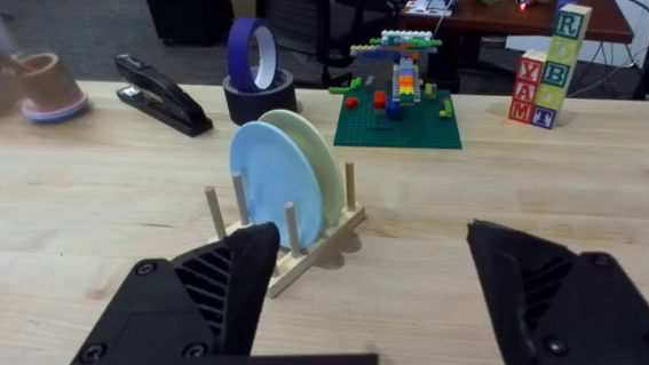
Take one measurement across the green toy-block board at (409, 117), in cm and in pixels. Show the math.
Real size: about 15.8 cm
Edge pixels: (338, 116), (454, 119)
Size in pixels = sqrt((454 - 338)^2 + (119 - 116)^2) = 116 px
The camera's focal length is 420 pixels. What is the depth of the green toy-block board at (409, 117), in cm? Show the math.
Distance from the camera = focal length * real size / size in pixels = 420 * 15.8 / 116 = 57.2 cm
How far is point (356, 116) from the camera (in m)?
0.578
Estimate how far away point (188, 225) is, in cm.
41.4
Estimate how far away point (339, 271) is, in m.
0.370
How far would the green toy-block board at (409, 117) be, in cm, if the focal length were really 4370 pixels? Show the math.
Distance from the camera = focal length * real size / size in pixels = 4370 * 15.8 / 116 = 595.2 cm
